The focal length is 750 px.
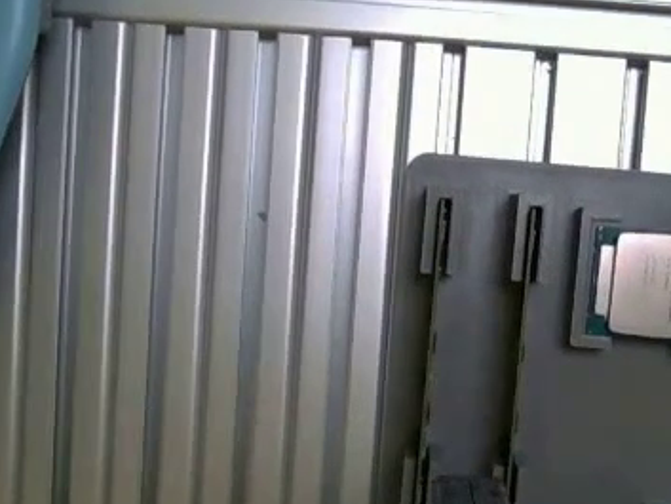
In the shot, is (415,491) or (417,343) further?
(417,343)

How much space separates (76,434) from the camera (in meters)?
0.339

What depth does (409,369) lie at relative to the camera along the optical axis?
0.323m

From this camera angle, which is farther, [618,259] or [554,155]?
[554,155]

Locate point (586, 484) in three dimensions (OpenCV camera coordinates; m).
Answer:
(0.108, 0.100, 0.311)

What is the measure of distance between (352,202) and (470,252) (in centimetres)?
5.6

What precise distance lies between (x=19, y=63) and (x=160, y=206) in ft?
0.258

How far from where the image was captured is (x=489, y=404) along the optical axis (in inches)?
12.40

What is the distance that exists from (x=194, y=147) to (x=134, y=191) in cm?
3.3

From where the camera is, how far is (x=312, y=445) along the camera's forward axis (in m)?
0.330

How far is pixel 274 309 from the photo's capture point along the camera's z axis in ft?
1.088

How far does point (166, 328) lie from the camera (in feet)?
1.106

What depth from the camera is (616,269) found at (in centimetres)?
29.6

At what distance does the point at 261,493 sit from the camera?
0.332 metres

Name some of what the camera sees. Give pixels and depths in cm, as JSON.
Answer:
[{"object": "ribbed metal table", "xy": [217, 295], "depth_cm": 33.4}, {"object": "processor chip", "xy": [649, 284], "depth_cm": 29.5}, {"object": "grey holder", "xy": [618, 445], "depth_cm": 31.0}]

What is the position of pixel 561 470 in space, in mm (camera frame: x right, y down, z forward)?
(98, 94, 312)

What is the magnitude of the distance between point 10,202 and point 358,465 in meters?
0.191
